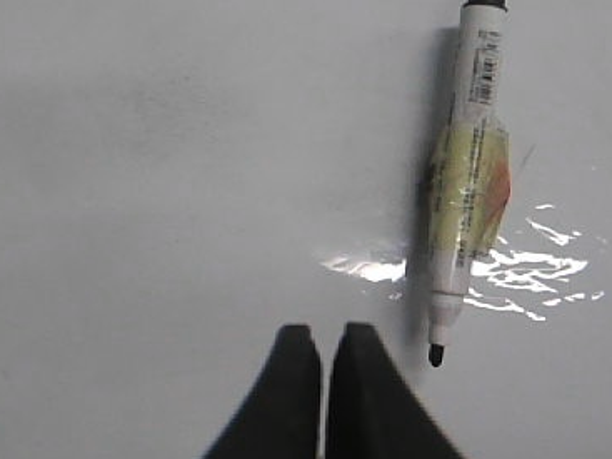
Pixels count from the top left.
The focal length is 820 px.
What's the depth of the spot at pixel column 250, row 59 in this frame? (in cm) 29.4 cm
Let me know the depth of the spot at pixel column 374, row 294. (in cm) 30.2 cm
How far into the scene is the spot at pixel column 319, row 252, counting from the camera? (in cm) 30.0 cm
How much distance separates the camera from the spot at pixel column 210, row 199? (in cm) 29.7 cm
